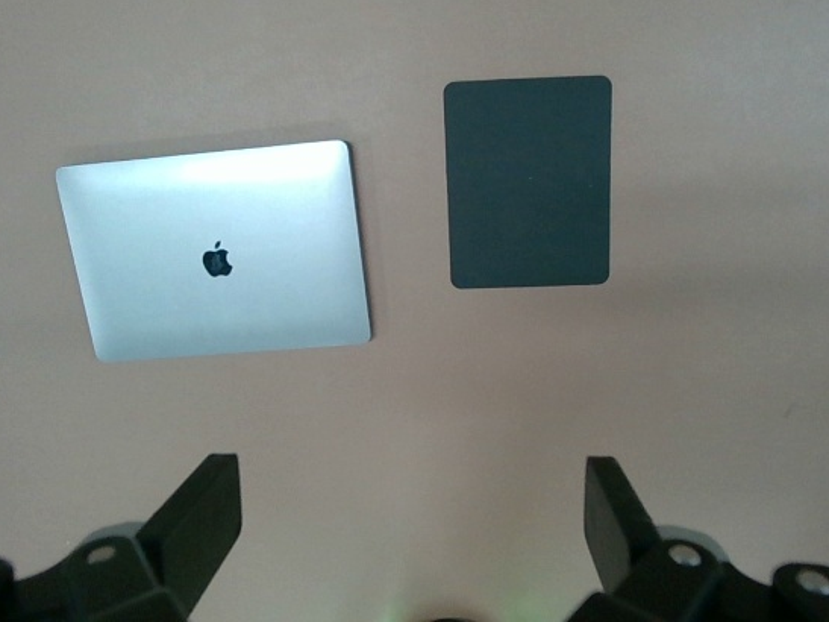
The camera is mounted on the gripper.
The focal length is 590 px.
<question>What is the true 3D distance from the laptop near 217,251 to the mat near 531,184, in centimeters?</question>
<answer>About 33.1 centimeters, straight-line.</answer>
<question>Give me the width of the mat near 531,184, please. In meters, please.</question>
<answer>Just about 0.163 meters.</answer>
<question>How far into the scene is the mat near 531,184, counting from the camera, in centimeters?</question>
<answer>Its depth is about 59.3 centimeters.</answer>
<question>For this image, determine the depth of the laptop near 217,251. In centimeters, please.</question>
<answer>Approximately 61.1 centimeters.</answer>
